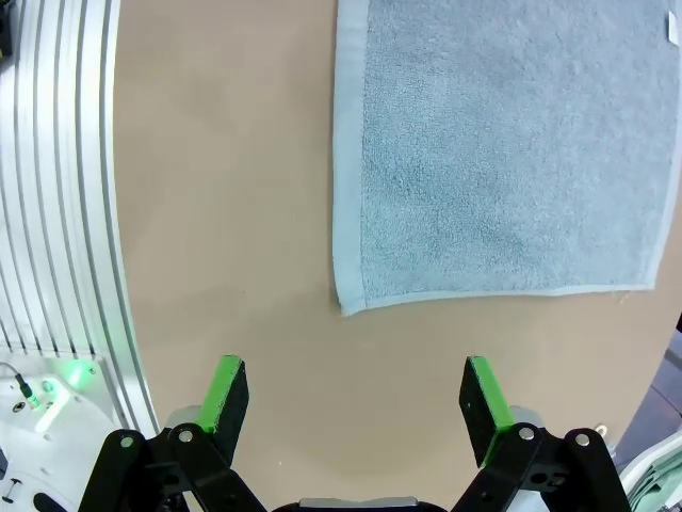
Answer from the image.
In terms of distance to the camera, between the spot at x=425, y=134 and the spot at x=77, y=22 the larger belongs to the spot at x=77, y=22.
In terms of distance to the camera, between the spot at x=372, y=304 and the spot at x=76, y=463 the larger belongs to the spot at x=76, y=463.
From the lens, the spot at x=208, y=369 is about 0.27 metres away.
